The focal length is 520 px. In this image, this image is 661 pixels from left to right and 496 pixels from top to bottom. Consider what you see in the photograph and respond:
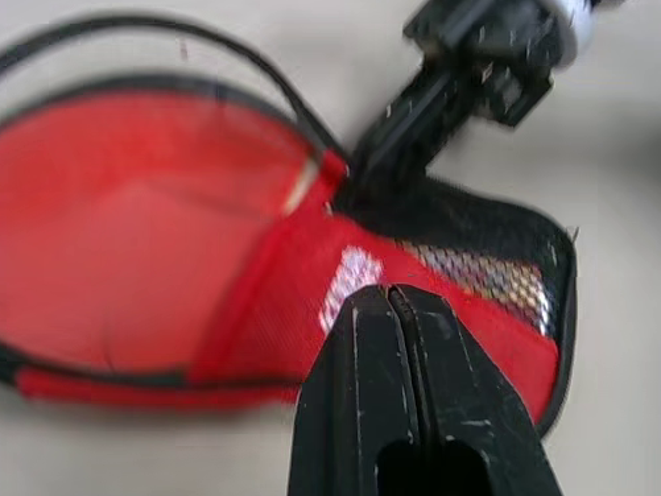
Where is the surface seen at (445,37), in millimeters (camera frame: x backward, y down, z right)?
(-184, -75, 41)

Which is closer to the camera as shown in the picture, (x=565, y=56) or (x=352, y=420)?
(x=352, y=420)

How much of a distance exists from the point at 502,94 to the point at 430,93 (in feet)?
0.10

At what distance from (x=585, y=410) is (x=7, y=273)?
211 mm

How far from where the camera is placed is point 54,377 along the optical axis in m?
0.16

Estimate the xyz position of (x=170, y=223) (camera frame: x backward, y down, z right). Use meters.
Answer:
(-0.200, -0.009, -0.061)

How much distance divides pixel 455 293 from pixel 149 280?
109mm

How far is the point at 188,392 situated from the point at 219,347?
0.056ft

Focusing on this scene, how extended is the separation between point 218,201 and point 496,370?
0.523ft

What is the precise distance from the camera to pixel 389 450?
58 mm

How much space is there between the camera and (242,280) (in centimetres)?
18.2

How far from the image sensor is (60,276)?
181mm

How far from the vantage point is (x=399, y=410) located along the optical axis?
6.1 cm

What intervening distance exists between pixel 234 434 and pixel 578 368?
5.21 inches

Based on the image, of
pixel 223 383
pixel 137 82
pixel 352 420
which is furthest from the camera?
pixel 137 82

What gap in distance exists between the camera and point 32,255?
0.603ft

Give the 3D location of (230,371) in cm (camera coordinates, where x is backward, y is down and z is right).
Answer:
(-16.7, 4.0, -3.2)

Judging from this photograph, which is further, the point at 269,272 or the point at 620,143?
the point at 620,143

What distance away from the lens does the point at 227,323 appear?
6.81 inches

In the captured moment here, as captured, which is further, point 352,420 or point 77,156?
point 77,156

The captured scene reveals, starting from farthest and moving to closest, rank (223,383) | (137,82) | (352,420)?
(137,82), (223,383), (352,420)

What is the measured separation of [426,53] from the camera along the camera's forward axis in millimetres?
197

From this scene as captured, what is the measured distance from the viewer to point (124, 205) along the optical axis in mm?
200
